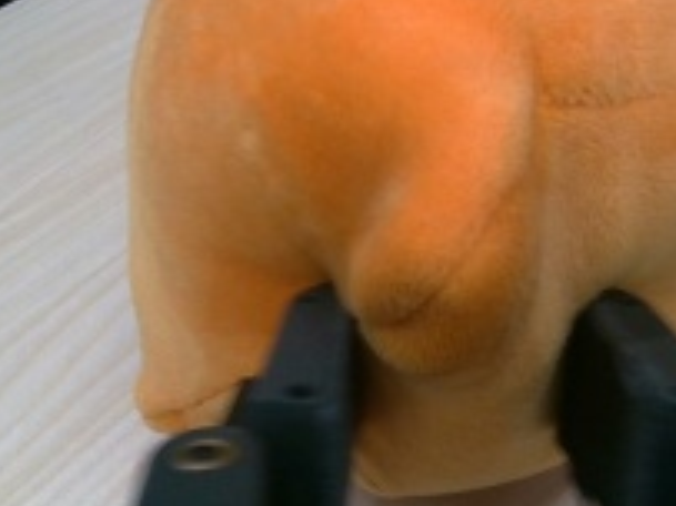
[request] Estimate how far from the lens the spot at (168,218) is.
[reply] About 10.3 centimetres.
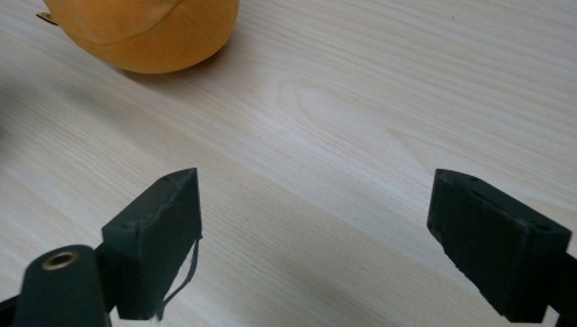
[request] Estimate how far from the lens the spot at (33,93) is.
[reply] About 22.0 centimetres.
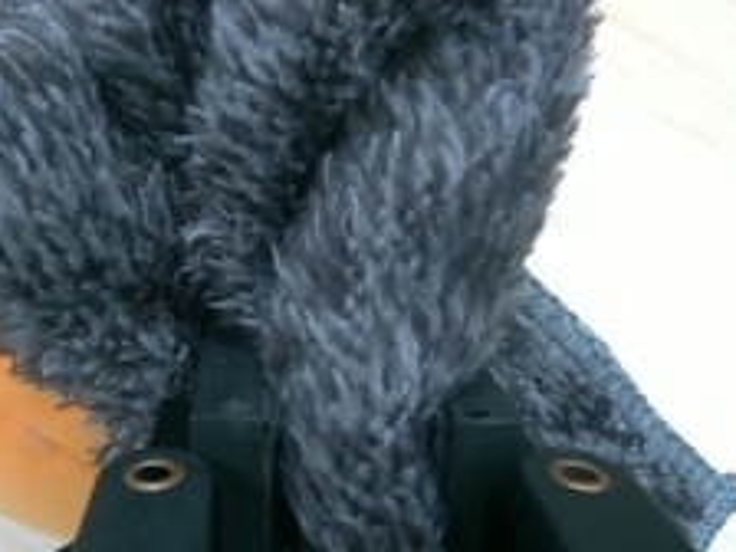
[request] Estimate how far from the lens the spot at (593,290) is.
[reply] About 22.3 centimetres.
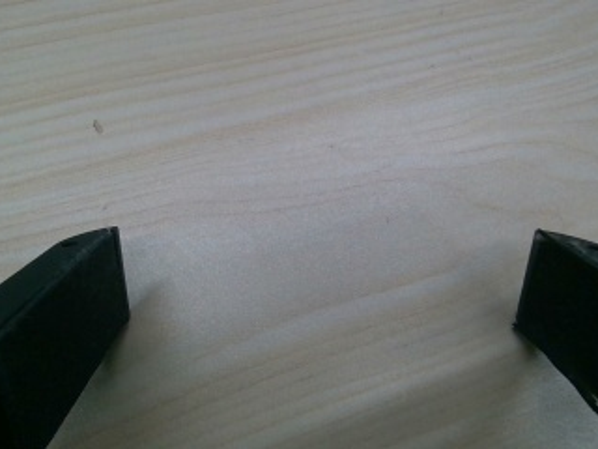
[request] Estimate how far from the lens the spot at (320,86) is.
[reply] About 13.0 centimetres.
